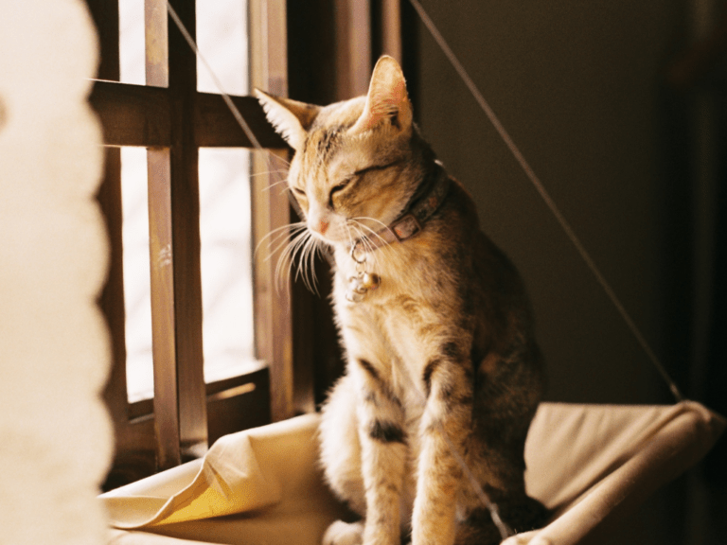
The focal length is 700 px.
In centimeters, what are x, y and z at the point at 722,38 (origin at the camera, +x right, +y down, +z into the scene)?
(74, -49, 141)

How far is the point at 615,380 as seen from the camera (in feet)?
5.16

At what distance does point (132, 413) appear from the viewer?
798 millimetres

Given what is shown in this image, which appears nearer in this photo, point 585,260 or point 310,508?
point 310,508

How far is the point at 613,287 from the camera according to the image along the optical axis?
1.55 m

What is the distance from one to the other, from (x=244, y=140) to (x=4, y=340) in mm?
463

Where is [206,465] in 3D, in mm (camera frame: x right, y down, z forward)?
(-177, 220, 801)

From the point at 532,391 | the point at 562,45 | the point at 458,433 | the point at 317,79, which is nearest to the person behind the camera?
the point at 458,433

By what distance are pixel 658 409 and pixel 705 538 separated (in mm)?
520

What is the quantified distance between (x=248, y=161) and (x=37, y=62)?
408 mm

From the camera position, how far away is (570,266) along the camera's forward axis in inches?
61.9

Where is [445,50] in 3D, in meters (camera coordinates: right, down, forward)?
(0.14, -0.37, 1.16)

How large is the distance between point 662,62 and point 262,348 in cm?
105

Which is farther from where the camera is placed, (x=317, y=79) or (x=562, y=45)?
(x=562, y=45)

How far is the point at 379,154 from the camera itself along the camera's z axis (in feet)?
2.58

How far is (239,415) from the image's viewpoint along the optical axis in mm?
1017

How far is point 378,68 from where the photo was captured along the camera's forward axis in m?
0.73

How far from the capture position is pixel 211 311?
949mm

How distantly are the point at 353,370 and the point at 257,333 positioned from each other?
0.81 ft

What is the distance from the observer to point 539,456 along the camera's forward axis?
114 cm

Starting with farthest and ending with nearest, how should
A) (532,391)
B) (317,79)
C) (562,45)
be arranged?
(562,45)
(317,79)
(532,391)

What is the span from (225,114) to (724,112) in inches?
41.0
